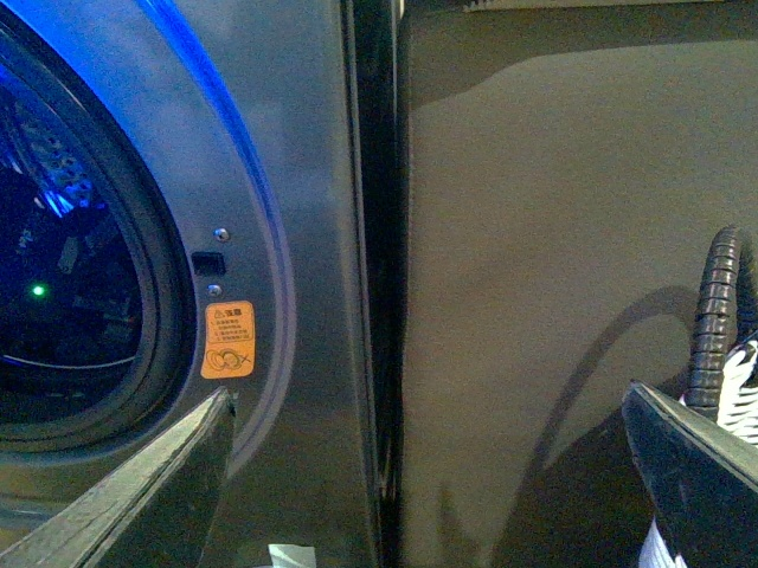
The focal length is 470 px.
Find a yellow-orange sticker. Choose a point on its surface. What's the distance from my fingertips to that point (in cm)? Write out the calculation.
Where the fingertips would meet: pixel (416, 395), depth ≈ 10.0 cm
Yellow-orange sticker: pixel (227, 339), depth ≈ 30.4 cm
Forward = object depth − fingertip depth = 30.4 − 10.0 = 20.4 cm
Right of the fingertips ≈ -10.6 cm
Down from the fingertips ≈ 0.9 cm
Distance = √(forward² + right² + down²) = √(20.4² + (-10.6)² + 0.9²) = 23.0 cm
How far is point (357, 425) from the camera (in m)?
0.334
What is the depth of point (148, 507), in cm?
6.9
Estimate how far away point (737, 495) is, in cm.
7.2
